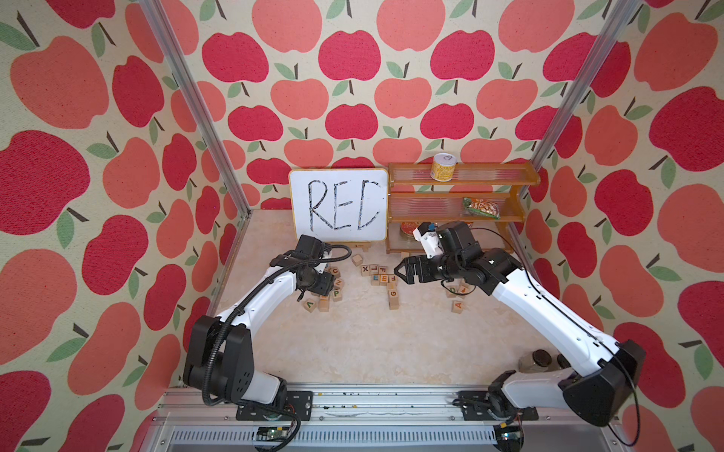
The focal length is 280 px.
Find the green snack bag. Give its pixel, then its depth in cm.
(483, 206), 95.5 cm
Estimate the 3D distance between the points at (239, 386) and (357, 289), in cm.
57.1
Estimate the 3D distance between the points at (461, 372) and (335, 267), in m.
0.524
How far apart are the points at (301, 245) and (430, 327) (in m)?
0.505
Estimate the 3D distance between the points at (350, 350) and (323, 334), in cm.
10.4
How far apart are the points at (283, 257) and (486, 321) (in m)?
0.689
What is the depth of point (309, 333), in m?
0.896
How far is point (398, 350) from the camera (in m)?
0.853
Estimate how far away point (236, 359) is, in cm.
42.3
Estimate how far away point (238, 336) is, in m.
0.429
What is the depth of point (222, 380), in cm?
43.2
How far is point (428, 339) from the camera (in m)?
0.876
